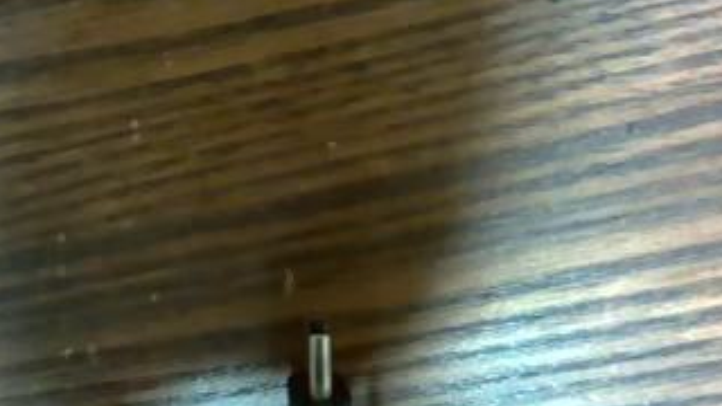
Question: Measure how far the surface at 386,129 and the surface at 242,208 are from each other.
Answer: 2 cm

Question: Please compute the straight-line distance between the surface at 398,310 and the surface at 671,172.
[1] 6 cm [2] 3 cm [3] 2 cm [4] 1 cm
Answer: 2

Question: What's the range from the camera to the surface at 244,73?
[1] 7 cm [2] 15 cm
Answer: 1

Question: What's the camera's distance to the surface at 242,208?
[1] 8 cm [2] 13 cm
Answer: 1

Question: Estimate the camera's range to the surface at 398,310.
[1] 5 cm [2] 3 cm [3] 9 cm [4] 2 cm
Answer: 3

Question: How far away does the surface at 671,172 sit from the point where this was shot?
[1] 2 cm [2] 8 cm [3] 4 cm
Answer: 2

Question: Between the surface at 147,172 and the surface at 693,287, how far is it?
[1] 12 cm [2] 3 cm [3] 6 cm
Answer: 3

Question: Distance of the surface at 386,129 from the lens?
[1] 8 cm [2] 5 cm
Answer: 1

